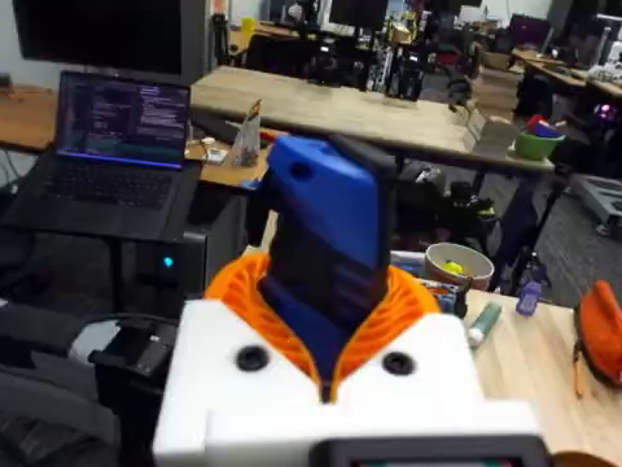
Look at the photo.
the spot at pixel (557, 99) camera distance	4.4 m.
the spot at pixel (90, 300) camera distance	2.0 m.
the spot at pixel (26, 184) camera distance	1.1 m.
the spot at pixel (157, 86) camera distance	1.1 m.
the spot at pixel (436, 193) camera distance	2.7 m.
